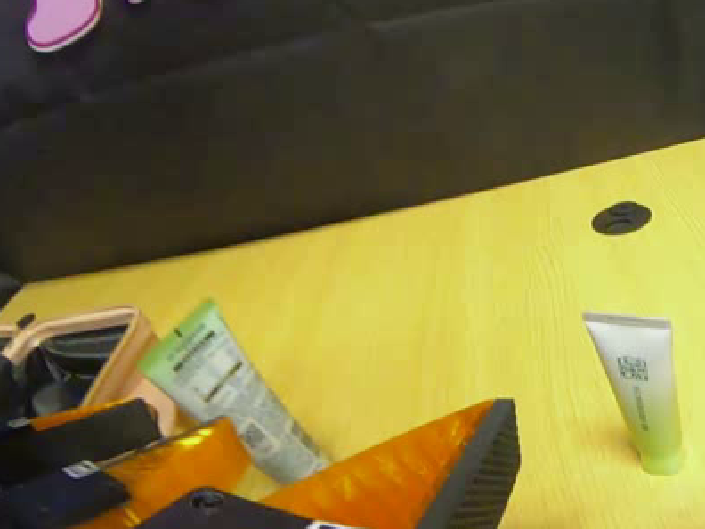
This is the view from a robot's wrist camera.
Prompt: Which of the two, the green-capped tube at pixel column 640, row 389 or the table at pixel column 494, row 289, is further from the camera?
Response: table

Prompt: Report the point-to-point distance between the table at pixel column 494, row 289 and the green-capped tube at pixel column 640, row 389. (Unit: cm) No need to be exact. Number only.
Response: 25

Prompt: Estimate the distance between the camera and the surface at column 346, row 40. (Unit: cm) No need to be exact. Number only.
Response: 51

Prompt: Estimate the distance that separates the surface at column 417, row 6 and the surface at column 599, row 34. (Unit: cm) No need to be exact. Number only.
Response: 18

